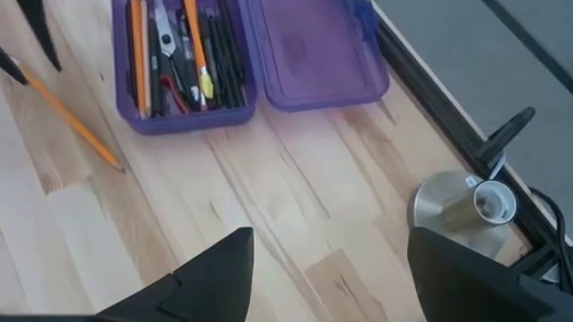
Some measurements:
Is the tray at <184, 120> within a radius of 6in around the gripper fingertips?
Nope
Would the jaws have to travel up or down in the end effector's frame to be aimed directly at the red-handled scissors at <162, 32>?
Up
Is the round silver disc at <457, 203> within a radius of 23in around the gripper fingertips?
Yep
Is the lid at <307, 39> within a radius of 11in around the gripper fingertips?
Nope
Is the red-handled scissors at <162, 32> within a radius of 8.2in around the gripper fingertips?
Nope
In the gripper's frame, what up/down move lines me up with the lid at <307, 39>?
Up: 2.1in
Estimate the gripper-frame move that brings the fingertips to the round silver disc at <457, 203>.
Right: 5.4in; down: 3.5in; forward: 8.6in
